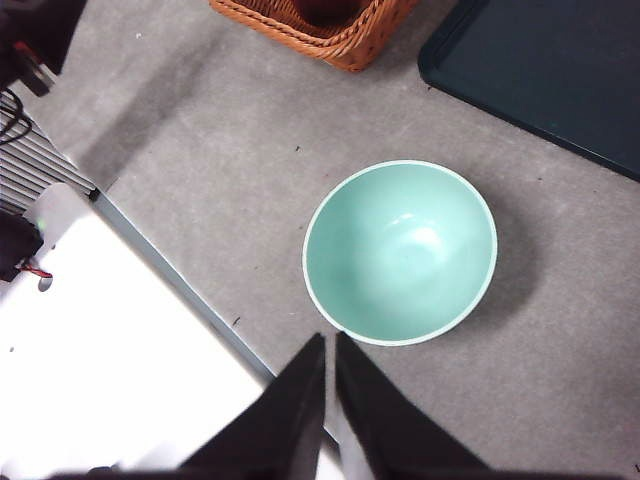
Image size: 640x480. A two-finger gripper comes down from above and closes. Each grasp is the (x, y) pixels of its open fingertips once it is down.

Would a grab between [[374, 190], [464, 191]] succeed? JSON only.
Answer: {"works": false, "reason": "too_narrow"}

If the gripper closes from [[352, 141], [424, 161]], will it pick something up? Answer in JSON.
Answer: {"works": false, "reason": "finger_hits_object"}

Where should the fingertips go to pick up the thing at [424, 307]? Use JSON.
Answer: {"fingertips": [[418, 237], [450, 157]]}

